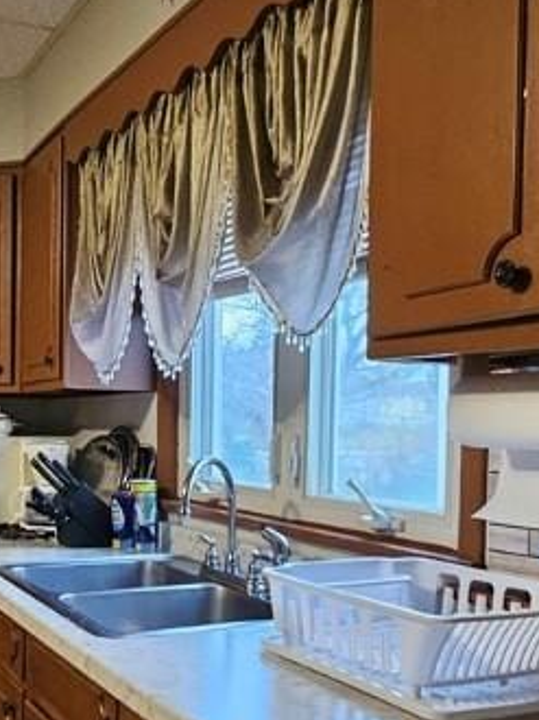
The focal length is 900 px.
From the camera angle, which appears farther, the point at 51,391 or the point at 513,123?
the point at 51,391

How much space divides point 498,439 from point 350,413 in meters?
0.84

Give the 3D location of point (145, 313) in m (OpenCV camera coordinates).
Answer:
(-0.30, -0.11, 2.17)

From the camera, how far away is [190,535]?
7.92ft

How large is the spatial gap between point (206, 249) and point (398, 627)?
98 cm

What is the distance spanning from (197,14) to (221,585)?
4.10 ft

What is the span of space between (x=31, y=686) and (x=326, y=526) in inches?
29.5

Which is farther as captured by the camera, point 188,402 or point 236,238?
point 188,402

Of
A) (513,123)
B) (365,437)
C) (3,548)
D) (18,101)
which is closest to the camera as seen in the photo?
(513,123)

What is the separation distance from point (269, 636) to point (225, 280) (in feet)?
4.00

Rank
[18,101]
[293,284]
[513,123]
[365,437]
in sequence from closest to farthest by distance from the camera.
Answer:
[513,123] → [293,284] → [365,437] → [18,101]

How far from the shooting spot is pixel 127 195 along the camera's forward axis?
2319mm

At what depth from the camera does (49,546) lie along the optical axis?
2.54 meters

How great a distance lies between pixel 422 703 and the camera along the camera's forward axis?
113cm

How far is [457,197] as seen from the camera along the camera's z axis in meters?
1.26

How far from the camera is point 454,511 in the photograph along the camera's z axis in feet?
5.84

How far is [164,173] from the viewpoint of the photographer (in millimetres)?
2087

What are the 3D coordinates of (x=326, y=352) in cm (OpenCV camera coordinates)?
(13, -1, 223)

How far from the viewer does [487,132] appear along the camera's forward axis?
48.2 inches

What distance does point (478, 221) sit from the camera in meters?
1.23

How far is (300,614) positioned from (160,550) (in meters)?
1.19

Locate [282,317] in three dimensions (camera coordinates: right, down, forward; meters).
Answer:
(0.02, -0.07, 1.63)

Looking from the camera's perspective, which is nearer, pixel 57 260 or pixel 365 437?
pixel 365 437
